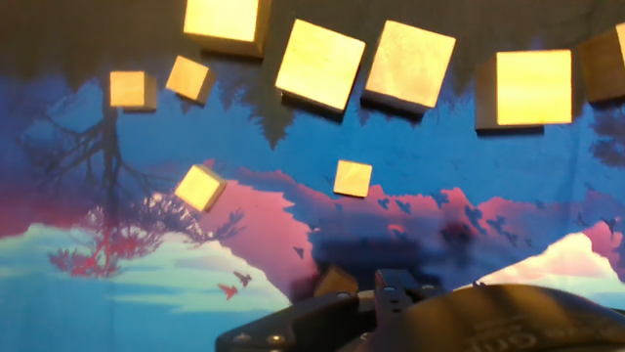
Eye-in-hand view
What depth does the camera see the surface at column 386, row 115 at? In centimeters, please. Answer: 42.1 centimeters
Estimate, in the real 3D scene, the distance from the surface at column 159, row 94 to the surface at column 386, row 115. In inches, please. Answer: 8.5 inches
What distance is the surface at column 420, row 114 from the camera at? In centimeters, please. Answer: 42.0 centimeters
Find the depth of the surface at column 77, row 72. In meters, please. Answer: 0.423 meters
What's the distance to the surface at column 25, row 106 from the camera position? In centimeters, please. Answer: 42.5 centimeters
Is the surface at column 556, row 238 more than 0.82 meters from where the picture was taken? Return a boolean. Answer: false
